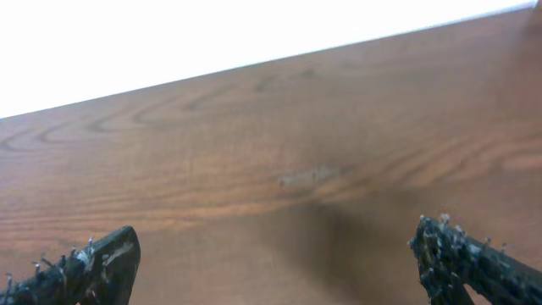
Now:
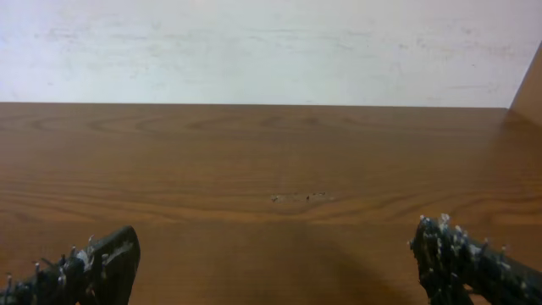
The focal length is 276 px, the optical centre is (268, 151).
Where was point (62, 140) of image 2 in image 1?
[70, 151]
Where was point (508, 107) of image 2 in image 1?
[534, 5]
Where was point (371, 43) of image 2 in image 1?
out of view
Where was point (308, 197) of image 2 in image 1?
[314, 174]
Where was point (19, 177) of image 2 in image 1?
[46, 201]
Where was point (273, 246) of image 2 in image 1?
[286, 234]
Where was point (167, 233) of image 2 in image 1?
[189, 237]
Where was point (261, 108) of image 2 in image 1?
[253, 68]
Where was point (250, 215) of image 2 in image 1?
[261, 204]
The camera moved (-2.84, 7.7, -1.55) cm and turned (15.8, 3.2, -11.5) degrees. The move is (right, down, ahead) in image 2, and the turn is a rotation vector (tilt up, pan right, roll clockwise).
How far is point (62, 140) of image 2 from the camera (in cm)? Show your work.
Match in image 1: (70, 151)
Lens distortion: small
With the camera's turn undone = (70, 151) rotated by (-15.8, -3.2, 11.5) degrees = (38, 186)
Disparity in y = 186 - 140 = 46 px
Pixels from centre = 186 - 151 = 35 px
Depth = (focal length × move down - pixels from centre × move ahead) / disparity = (276 × 7.7 - 35 × (-1.55)) / 46 = (2125.2 - (-54.25)) / 46 = 2179.45 / 46 = 47.4 cm
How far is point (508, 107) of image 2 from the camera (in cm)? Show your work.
Match in image 1: (534, 5)
Lens distortion: small
With the camera's turn undone = (534, 5) rotated by (-15.8, -3.2, 11.5) degrees = (502, 142)
Disparity in y = 142 - 107 = 35 px
Pixels from centre = 142 - 151 = -9 px
Depth = (focal length × move down - pixels from centre × move ahead) / disparity = (276 × 7.7 - (-9) × (-1.55)) / 35 = (2125.2 - 13.95) / 35 = 2111.25 / 35 = 60.3 cm
